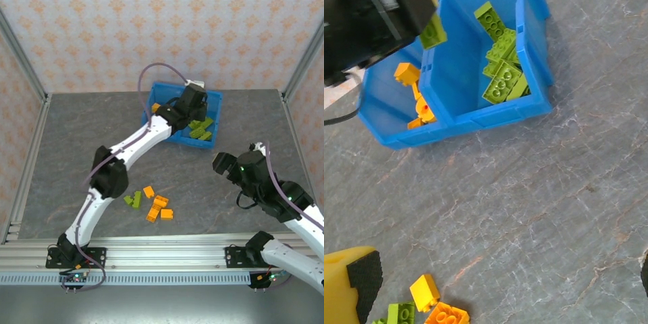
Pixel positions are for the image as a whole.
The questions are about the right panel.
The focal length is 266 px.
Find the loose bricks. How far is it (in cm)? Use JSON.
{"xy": [427, 292], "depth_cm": 37.1}
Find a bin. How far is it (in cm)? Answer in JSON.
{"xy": [495, 117], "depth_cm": 37.4}
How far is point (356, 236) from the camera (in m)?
0.503
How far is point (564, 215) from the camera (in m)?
0.330
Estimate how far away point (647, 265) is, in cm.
9.1
